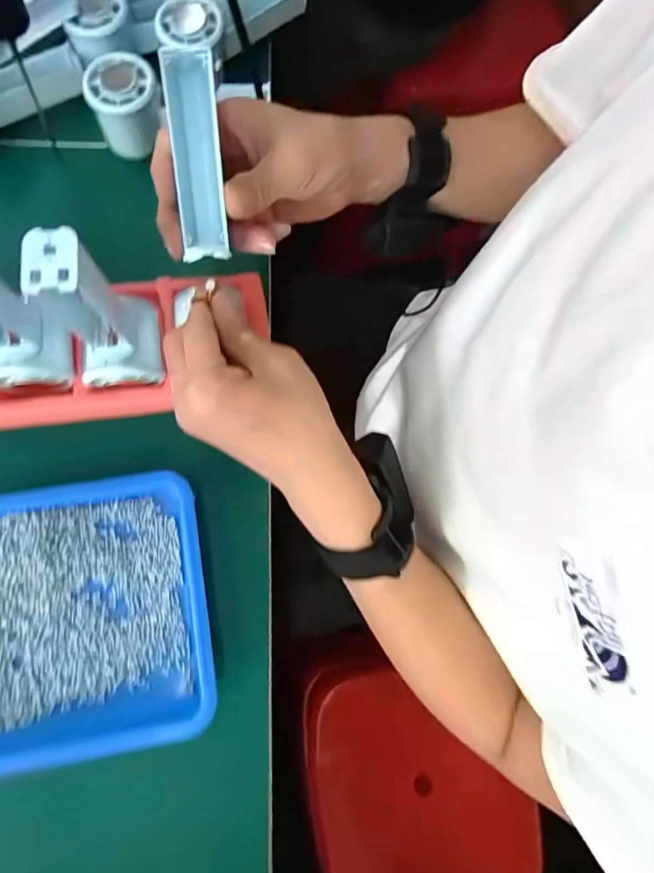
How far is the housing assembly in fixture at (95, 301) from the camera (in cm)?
26.6
